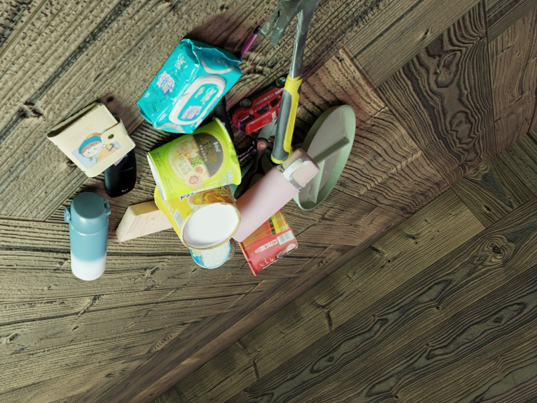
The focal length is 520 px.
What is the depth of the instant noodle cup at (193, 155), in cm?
80.9
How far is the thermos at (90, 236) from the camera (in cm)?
87.2
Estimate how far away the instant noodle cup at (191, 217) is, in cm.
89.6
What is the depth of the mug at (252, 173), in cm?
104.5
